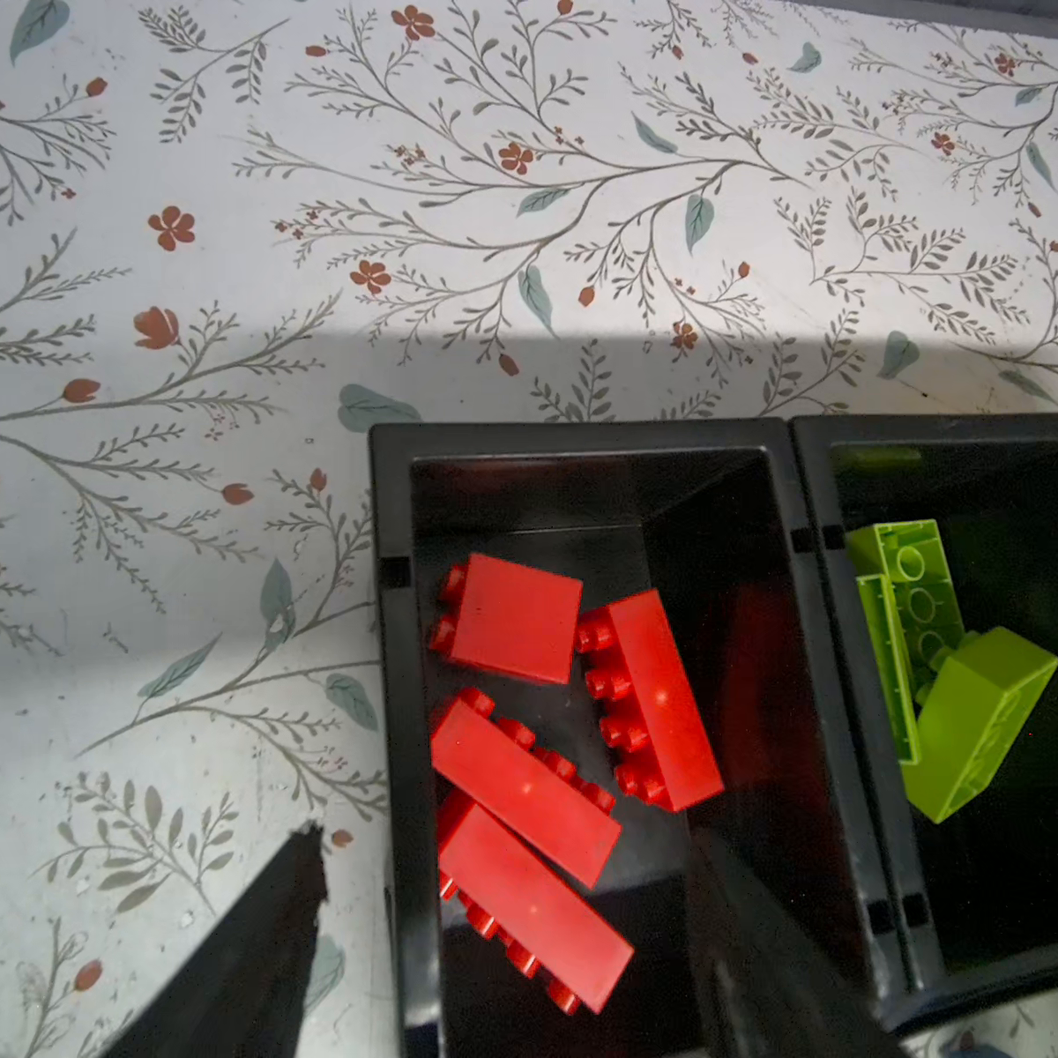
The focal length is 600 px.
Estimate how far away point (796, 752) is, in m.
0.163
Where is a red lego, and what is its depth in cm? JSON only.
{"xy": [650, 725], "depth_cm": 18.9}
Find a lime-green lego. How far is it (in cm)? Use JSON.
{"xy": [990, 677], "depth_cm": 19.3}
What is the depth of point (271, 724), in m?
0.195
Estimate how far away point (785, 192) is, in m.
0.300
